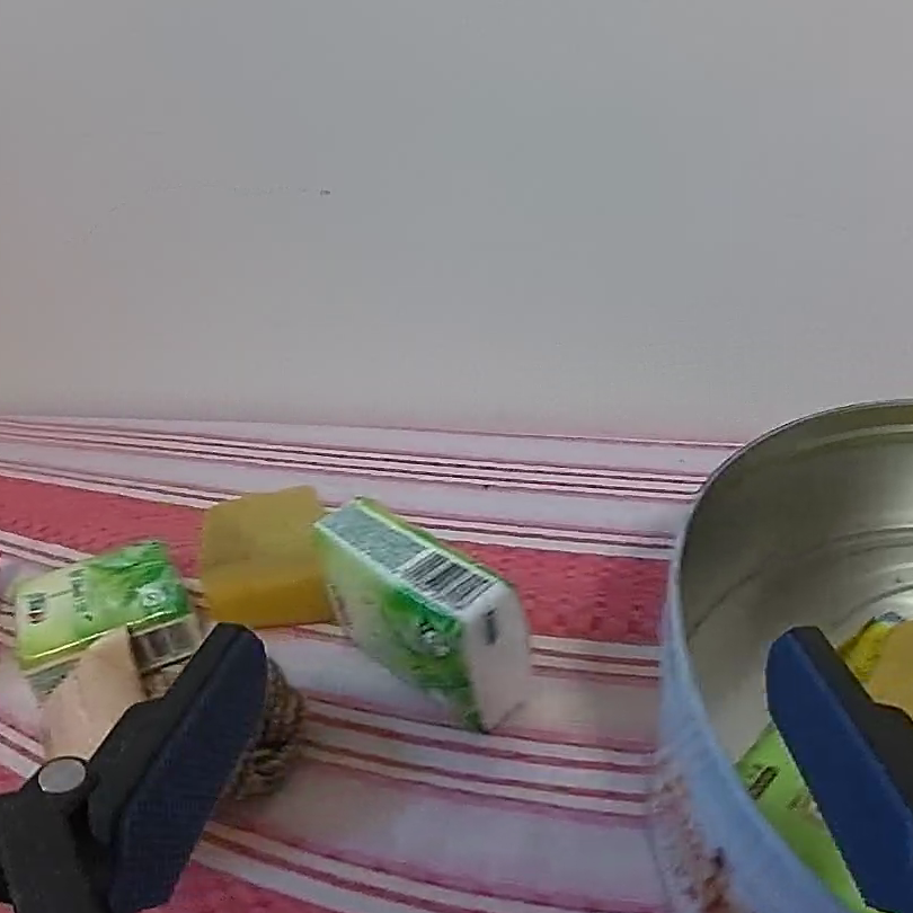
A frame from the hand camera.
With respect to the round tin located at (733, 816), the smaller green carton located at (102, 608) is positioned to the left in the frame.
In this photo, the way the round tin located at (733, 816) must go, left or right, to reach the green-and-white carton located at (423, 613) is left.
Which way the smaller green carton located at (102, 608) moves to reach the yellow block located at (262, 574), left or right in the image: right.
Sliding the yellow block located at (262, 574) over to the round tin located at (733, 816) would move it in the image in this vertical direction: down.
